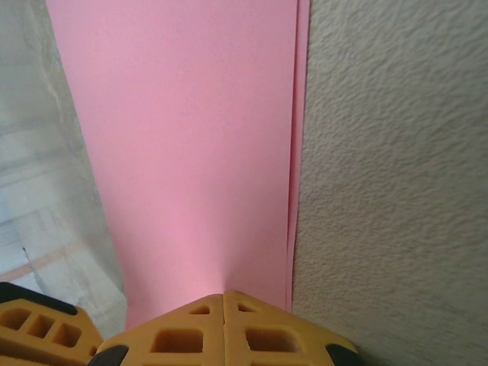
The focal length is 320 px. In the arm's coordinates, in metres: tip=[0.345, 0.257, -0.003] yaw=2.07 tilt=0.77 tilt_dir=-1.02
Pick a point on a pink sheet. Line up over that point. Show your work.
Pink sheet: at (188, 88)
Spot straight below the gripper: (230, 306)
Error right in the image ≈ -0.012 m
Error up in the image ≈ 0.060 m
Image right, in the arm's axes = (cos(yaw), sin(yaw)) = (cos(2.07), sin(2.07)) = (-0.479, 0.878)
Image up, in the arm's axes = (-sin(yaw), cos(yaw)) = (-0.878, -0.479)
Move = error right * image right + error up * image up = -0.012 * (-0.479, 0.878) + 0.060 * (-0.878, -0.479) = (-0.047, -0.039) m
New position = tip + move = (0.345, 0.257) + (-0.047, -0.039) = (0.298, 0.218) m
Length of the move = sqrt((-0.047)^2 + (-0.039)^2) = 0.061 m
Lined up already (within 0.02 m)? 0.061 >= 0.02, so no
